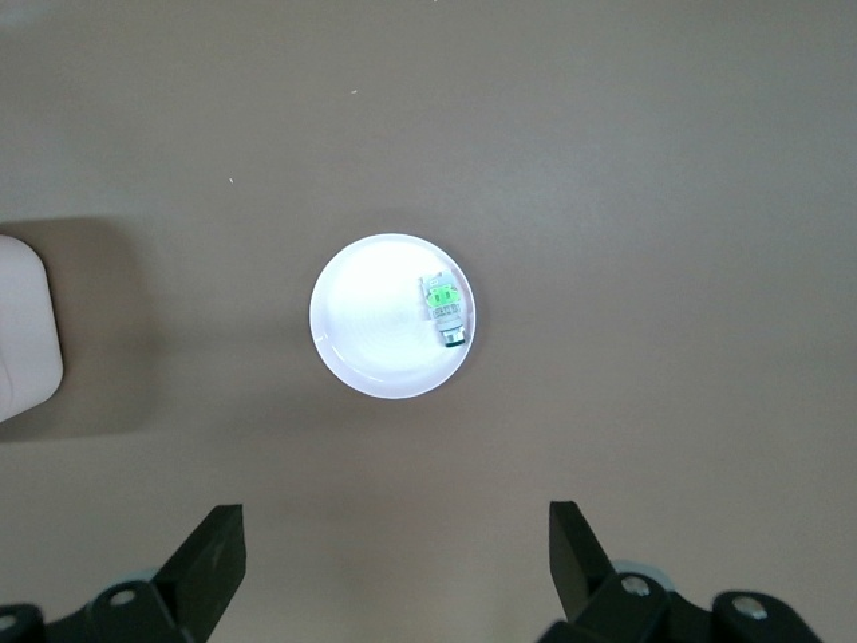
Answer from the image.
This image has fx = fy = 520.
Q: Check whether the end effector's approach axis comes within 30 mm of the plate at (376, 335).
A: No
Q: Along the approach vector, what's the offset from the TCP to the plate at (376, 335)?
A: About 17.0 in, forward only.
